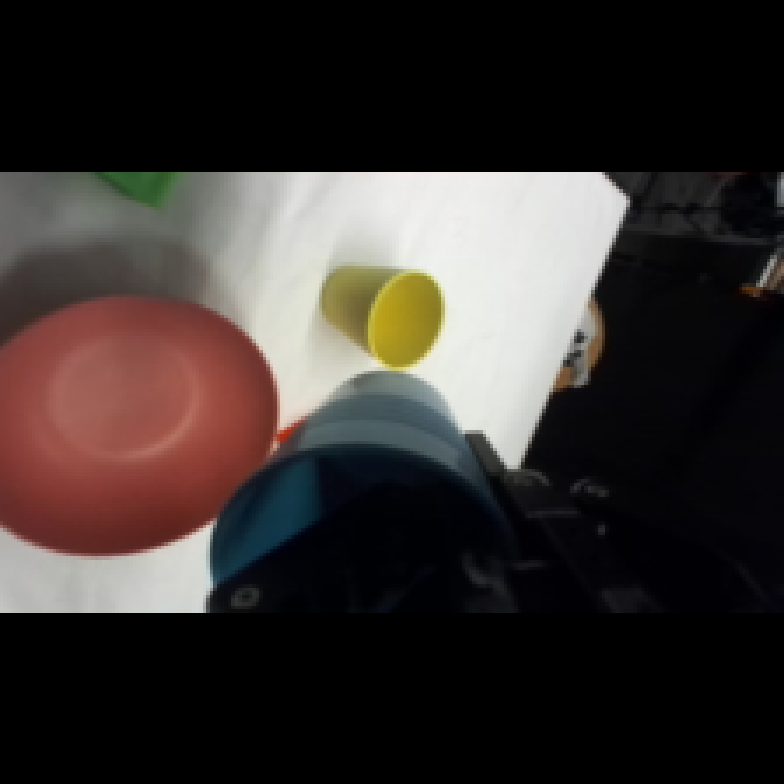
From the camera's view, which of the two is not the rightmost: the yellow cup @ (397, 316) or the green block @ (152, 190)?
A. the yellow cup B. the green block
B
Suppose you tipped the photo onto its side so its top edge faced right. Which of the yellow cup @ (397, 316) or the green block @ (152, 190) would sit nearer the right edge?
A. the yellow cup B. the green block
B
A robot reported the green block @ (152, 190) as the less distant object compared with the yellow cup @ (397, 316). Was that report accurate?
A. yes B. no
A
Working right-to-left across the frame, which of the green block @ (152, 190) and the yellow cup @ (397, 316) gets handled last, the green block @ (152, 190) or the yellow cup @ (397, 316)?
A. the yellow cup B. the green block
B
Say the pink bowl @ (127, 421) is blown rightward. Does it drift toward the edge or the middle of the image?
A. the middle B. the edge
A
